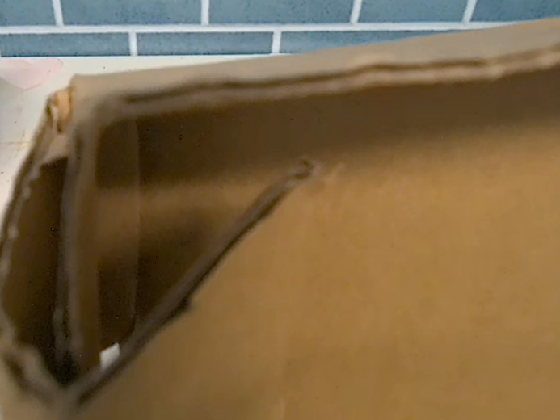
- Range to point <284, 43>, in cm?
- 48.0 centimetres
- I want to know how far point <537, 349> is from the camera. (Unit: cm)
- 12.4 centimetres
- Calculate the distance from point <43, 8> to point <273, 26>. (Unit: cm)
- 20.1 centimetres
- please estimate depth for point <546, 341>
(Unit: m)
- 0.124 metres
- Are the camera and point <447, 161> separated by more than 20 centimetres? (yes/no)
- No
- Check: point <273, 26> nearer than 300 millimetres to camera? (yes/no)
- No
